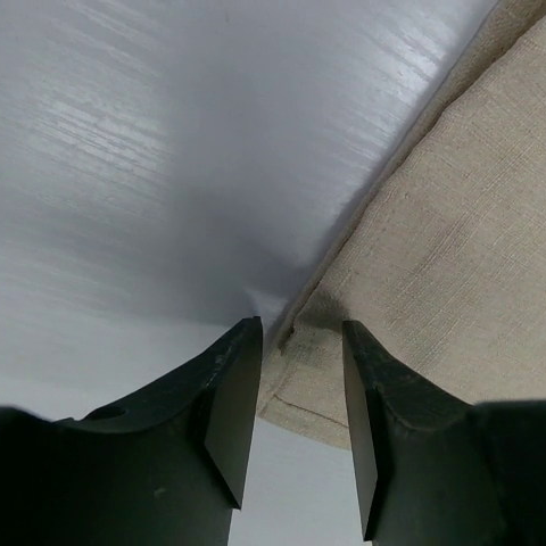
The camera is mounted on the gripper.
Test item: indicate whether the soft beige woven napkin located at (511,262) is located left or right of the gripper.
Right, as far as I can tell.
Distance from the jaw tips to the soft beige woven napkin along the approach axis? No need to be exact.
Approximately 1 in.
